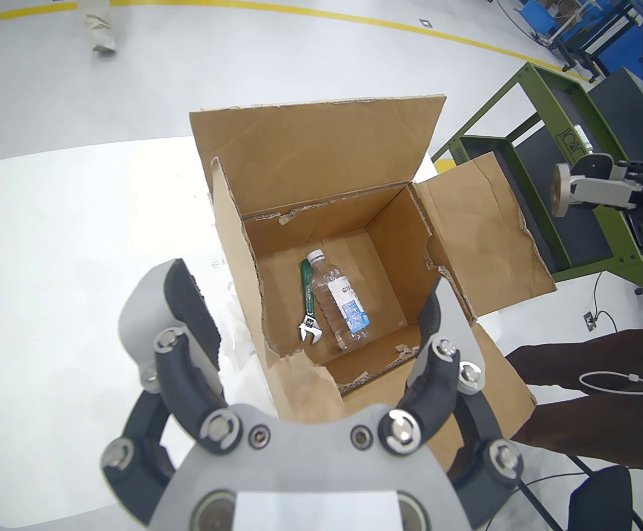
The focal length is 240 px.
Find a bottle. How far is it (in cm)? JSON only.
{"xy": [341, 306], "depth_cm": 39.7}
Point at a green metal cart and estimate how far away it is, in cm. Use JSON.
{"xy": [552, 126], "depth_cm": 64.4}
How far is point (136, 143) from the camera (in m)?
0.447
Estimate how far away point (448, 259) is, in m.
0.359
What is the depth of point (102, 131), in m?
1.026
